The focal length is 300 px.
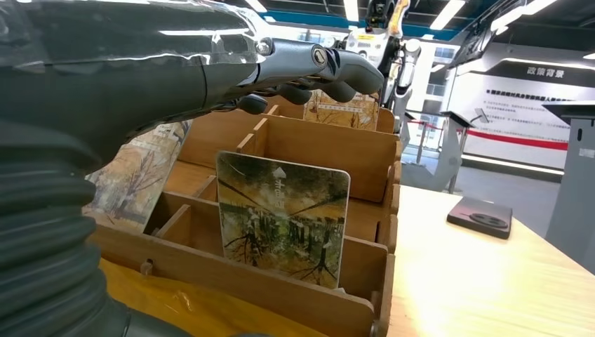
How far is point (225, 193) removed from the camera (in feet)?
0.32

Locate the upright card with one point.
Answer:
[284,218]
